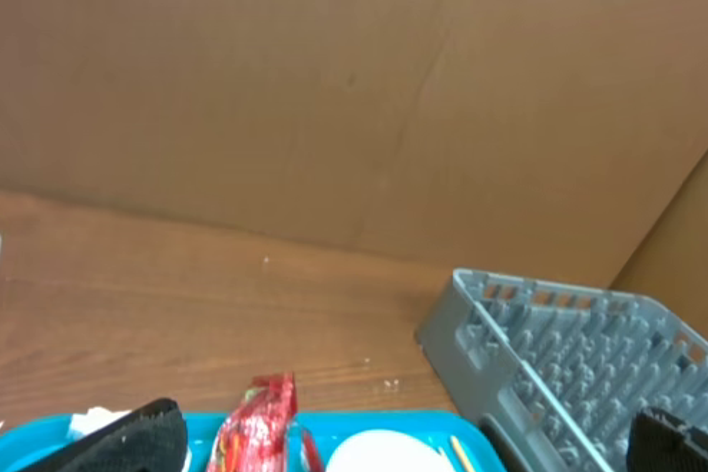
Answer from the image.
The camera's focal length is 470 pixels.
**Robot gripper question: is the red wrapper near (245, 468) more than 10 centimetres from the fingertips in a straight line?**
yes

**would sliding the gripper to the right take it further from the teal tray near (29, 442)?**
yes

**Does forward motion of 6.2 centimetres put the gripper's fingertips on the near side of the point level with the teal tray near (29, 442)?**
yes

